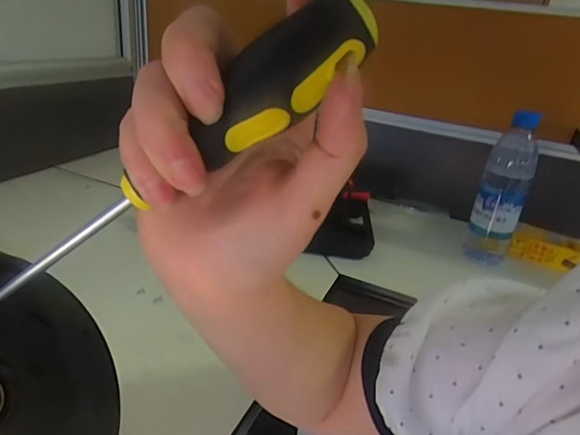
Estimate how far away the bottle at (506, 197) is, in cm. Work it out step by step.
Opposite edges: (529, 110), (479, 262)
Real span ≈ 23.1 cm
Span in pixels = √((529 - 479)² + (262 - 110)²) = 160 px
Focal length ≈ 430 px
Distance = focal length × real span / span in pixels = 430 × 23.1 / 160 = 62.1 cm
